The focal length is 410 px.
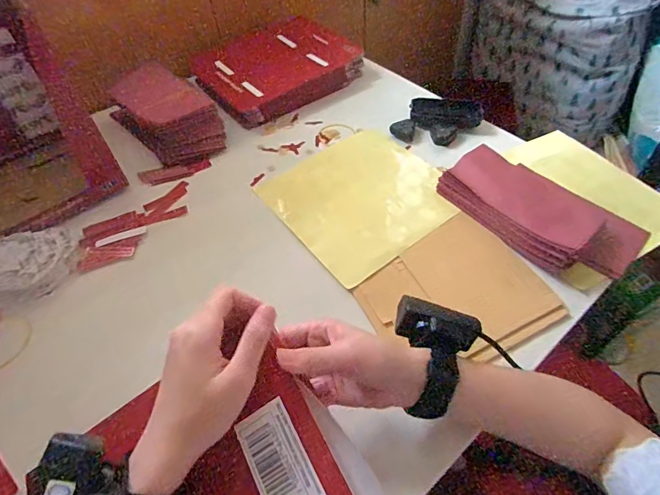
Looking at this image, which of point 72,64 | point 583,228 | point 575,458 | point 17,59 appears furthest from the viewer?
point 72,64

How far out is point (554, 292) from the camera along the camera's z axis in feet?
1.467

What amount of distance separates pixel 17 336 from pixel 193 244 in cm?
19.6

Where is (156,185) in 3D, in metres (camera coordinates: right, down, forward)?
(-0.250, -0.091, 0.585)

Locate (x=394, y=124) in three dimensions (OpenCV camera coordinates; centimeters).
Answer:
(10.2, -19.5, 62.8)

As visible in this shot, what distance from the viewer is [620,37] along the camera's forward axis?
1086 mm

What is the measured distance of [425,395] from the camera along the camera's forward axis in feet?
1.086

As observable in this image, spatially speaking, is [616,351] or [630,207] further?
[616,351]

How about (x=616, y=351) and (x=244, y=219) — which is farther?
(x=616, y=351)

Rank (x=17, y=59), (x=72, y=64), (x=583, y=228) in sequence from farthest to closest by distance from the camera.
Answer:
(x=72, y=64) → (x=17, y=59) → (x=583, y=228)

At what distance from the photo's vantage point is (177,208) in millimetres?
553

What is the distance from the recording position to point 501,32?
1.224 meters

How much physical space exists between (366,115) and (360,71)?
13.4 centimetres

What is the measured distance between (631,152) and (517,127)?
36.6cm

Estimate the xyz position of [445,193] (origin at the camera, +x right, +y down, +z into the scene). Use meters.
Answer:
(0.154, -0.073, 0.533)

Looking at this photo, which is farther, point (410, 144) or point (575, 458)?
point (410, 144)

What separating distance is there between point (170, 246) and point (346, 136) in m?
0.309

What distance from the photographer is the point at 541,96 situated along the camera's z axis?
1278 millimetres

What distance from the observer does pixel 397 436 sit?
37.3 cm

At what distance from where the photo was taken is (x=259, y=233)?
0.526 metres

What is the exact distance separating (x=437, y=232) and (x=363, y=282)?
0.118 m

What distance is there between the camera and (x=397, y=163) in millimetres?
593

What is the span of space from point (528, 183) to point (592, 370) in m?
0.402
